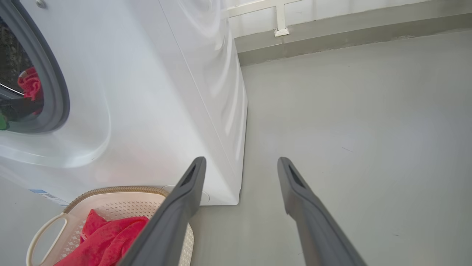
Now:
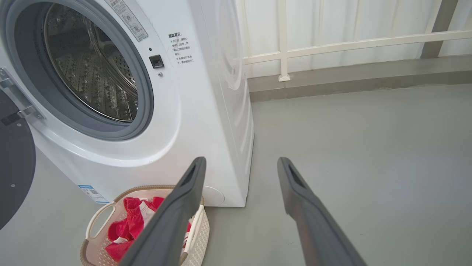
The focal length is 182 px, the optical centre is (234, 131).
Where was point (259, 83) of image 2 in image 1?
[251, 41]
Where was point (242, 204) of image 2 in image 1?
[234, 202]
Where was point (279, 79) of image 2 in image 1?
[275, 33]
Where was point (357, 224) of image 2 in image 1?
[389, 219]
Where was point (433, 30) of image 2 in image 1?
out of view
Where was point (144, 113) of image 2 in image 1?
[53, 91]
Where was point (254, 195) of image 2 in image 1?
[250, 185]
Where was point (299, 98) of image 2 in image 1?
[300, 56]
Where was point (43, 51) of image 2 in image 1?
out of view
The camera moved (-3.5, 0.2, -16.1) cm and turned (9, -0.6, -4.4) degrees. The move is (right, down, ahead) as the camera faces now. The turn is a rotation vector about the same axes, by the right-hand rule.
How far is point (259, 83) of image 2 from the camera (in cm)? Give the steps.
Same point in image 1: (251, 41)
Lens distortion: small
Without the rotation = (251, 41) rotated by (-9, 0.6, 4.4) degrees = (257, 76)
Shift in y = 76 − 83 = -7 px, too small to triangulate
Estimated depth ≈ 118.5 cm
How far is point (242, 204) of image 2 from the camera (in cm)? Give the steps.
Same point in image 1: (234, 202)
Lens distortion: small
Without the rotation = (234, 202) rotated by (-9, 0.6, 4.4) degrees = (229, 237)
Shift in y = 237 − 204 = 33 px
Pixels from centre = 237 − 131 = 106 px
Depth = (focal length × move down − pixels from centre × move ahead) / shift = (182 × 0.2 − 106 × (-16.1)) / 33 = (36.4 − (-1706.6)) / 33 = 1743 / 33 = 52.8 cm
